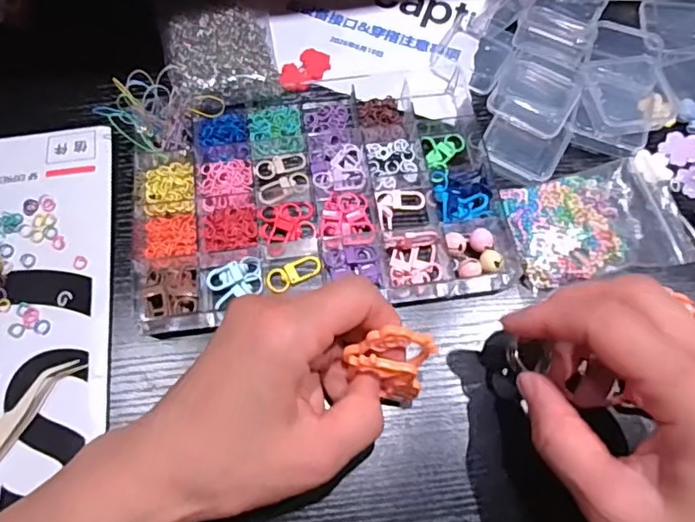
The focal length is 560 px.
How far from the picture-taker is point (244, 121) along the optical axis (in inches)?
13.71

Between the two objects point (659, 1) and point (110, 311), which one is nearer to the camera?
point (110, 311)

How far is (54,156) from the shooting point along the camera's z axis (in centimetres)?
33.2

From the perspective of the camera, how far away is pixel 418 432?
303mm

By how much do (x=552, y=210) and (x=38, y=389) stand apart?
296 millimetres

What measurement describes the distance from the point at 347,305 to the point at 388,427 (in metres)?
0.091

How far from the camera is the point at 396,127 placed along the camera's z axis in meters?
0.355

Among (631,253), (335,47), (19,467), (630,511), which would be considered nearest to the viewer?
(630,511)

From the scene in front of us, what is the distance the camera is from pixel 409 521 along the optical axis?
0.944 feet

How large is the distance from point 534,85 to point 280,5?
18.2 cm

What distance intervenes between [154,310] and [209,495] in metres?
0.113

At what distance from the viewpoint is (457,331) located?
0.319 meters

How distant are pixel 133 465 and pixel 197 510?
0.031 meters

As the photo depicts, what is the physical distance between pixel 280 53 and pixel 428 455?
263 millimetres

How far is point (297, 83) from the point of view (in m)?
0.364

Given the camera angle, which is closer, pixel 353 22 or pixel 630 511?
pixel 630 511

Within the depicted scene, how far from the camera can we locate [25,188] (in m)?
0.325

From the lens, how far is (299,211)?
1.095 feet

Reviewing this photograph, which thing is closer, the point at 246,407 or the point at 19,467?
the point at 246,407

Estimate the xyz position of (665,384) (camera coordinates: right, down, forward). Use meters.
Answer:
(0.111, 0.042, 0.211)

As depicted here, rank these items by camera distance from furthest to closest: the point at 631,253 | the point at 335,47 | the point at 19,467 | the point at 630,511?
1. the point at 335,47
2. the point at 631,253
3. the point at 19,467
4. the point at 630,511

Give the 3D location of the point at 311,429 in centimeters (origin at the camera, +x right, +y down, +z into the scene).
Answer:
(-1.5, 6.8, 23.7)

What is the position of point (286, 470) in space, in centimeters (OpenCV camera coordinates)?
(-2.5, 8.3, 23.3)
